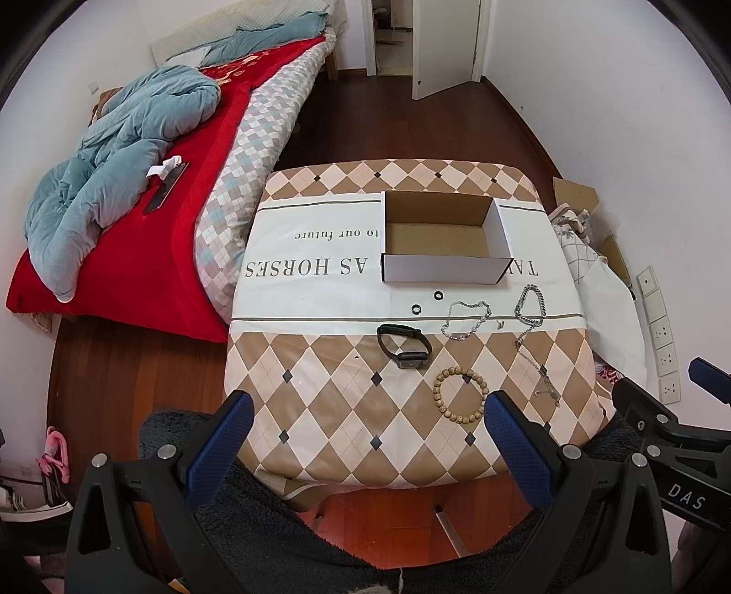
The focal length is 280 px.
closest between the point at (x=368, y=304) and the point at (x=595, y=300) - the point at (x=368, y=304)
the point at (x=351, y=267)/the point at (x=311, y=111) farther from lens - the point at (x=311, y=111)
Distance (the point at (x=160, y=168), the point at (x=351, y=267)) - 55.8 centimeters
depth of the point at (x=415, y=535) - 60.0 centimeters
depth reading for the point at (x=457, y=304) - 39.3 centimeters
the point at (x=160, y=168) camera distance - 47.9 centimeters
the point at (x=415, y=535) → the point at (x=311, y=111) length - 215.8 centimeters
